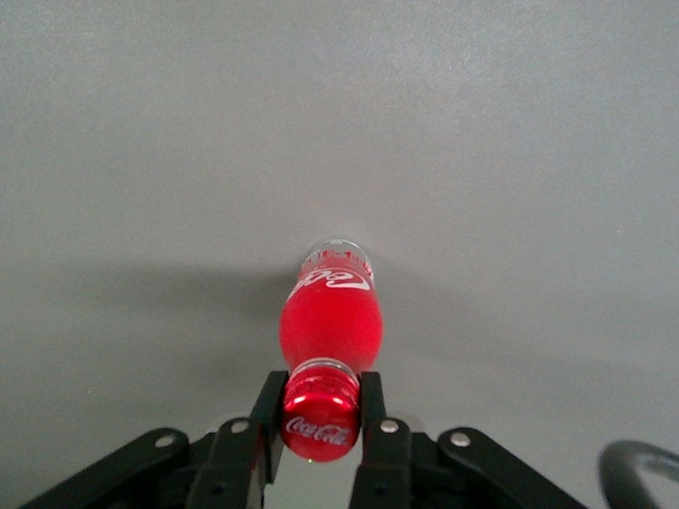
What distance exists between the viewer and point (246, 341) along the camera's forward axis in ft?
1.035

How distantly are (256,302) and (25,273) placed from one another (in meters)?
0.171

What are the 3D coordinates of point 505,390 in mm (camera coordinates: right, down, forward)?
(131, 110, 329)

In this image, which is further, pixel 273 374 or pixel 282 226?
pixel 282 226

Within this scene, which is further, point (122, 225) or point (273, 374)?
point (122, 225)

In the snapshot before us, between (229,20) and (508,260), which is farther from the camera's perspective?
(508,260)

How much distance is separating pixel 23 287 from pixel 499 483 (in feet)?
1.144

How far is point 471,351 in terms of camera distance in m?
0.321

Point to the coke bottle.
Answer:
(327, 318)

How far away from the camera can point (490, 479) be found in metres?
0.086

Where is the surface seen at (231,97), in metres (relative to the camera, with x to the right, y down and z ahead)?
(-0.076, -0.107, 0.276)

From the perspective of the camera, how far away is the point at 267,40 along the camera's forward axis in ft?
0.882

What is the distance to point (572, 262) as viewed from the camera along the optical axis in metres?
0.307

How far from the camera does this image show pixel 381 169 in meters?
0.289

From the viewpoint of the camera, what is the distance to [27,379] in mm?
319

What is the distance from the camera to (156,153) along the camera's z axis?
283 mm

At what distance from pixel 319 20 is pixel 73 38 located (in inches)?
6.38

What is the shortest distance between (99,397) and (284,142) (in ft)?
0.818
